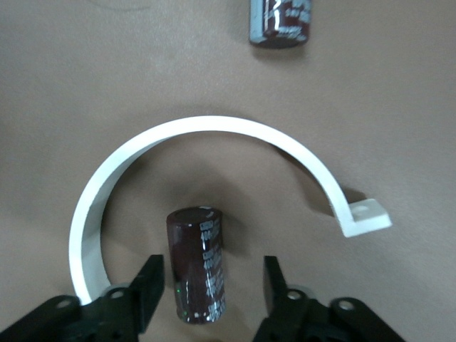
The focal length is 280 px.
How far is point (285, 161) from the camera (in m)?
0.163
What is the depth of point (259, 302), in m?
0.182
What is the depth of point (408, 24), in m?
0.148
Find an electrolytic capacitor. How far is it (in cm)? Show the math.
Location: (198, 263)
Edges: (193, 207), (198, 324)
Size in the image = √((198 − 193)² + (324 − 207)²) = 117 px
Real size ≈ 6.6 cm
Depth = focal length × real size / size in the image = 280 × 6.6 / 117 = 15.8 cm
